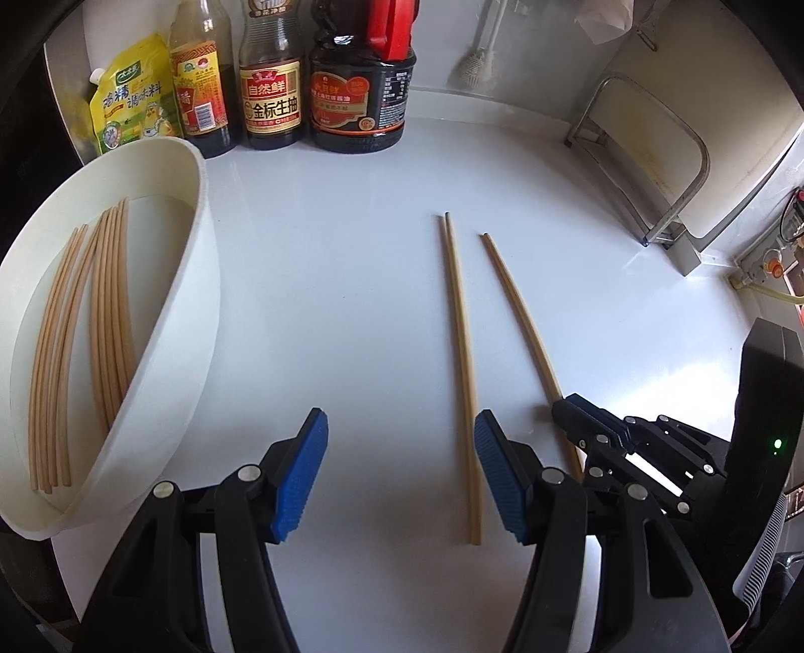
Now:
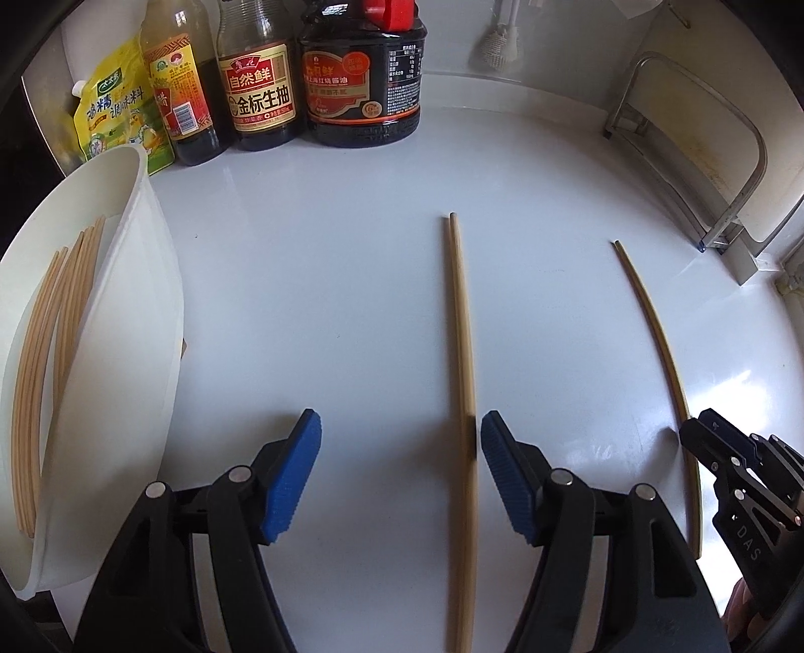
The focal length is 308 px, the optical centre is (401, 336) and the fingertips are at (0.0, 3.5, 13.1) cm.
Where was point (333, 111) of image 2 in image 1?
[334, 123]
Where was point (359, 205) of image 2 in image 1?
[355, 202]
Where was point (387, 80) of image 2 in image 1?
[381, 101]
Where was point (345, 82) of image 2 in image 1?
[347, 100]
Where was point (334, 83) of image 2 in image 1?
[338, 100]
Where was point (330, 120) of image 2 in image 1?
[331, 130]
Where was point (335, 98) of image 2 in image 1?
[337, 112]
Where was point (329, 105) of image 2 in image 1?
[332, 118]
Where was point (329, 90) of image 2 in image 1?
[333, 106]
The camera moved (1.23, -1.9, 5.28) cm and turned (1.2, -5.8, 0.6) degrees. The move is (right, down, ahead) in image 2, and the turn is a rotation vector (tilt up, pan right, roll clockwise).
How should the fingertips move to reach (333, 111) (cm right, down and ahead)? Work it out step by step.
Same point in image 1: (334, 123)
Lens distortion: noticeable, but triangulation still works here
With the camera's turn undone = (334, 123) rotated by (-1.2, 5.8, -0.6) degrees = (365, 136)
Shift in x = 365 - 333 = 32 px
Pixels from centre = 365 - 401 = -36 px
Depth = (focal length × move right - pixels from centre × move ahead) / shift = (308 × 1.23 - (-36) × 5.28) / 32 = (378.84 - (-190.08)) / 32 = 568.92 / 32 = 17.8 cm
Right of the camera ≈ -5.0 cm
Down from the camera ≈ -16.5 cm
Offset = (right, down, depth) - fingertips = (-5.0, -16.5, 17.8) - (0.0, 3.5, 13.1) = (-5.0, -20.0, 4.7) cm
Between the fingers? no
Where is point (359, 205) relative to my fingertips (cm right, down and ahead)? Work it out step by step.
Same point in image 1: (355, 202)
Lens distortion: small
With the camera's turn undone = (355, 202) rotated by (-1.2, 5.8, -0.6) degrees = (385, 211)
Shift in x = 385 - 359 = 26 px
Pixels from centre = 385 - 401 = -16 px
Depth = (focal length × move right - pixels from centre × move ahead) / shift = (308 × 1.23 - (-16) × 5.28) / 26 = (378.84 - (-84.48)) / 26 = 463.32 / 26 = 17.8 cm
Right of the camera ≈ -2.6 cm
Down from the camera ≈ -8.2 cm
Offset = (right, down, depth) - fingertips = (-2.6, -8.2, 17.8) - (0.0, 3.5, 13.1) = (-2.6, -11.7, 4.7) cm
Between the fingers? no
